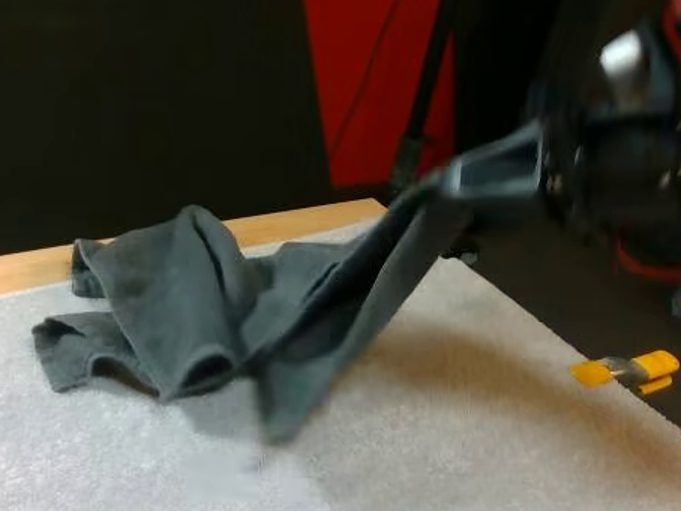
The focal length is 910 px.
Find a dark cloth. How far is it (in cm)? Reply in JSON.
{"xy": [204, 315], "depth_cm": 65.8}
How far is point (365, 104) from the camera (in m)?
1.615
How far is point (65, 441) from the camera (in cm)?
58.1
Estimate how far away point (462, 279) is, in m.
0.889
